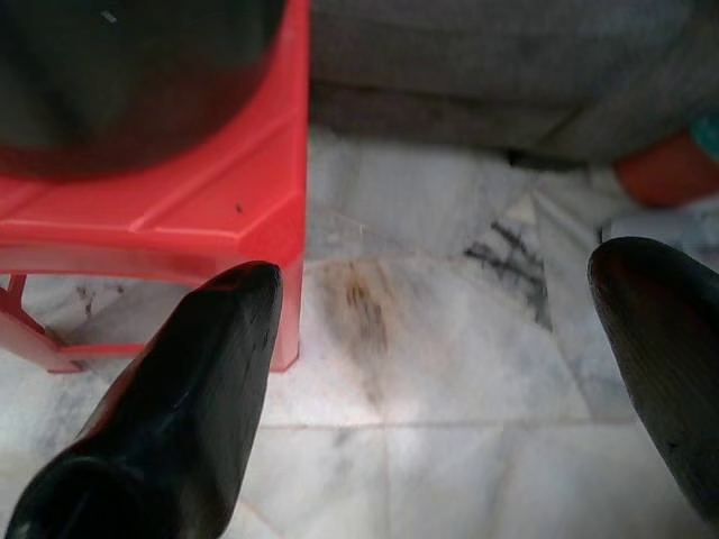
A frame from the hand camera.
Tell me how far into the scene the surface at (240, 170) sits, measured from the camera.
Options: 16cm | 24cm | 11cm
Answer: 24cm
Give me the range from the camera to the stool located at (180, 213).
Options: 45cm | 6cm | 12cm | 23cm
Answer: 23cm
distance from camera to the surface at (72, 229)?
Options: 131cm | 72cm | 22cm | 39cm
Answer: 22cm
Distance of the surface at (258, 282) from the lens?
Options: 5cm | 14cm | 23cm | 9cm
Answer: 9cm
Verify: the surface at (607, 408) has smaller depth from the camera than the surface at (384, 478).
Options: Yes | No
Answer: No
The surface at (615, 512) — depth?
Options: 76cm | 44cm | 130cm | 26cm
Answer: 76cm
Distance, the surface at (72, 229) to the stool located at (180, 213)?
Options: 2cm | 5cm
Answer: 5cm
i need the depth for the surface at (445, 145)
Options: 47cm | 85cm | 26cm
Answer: 85cm
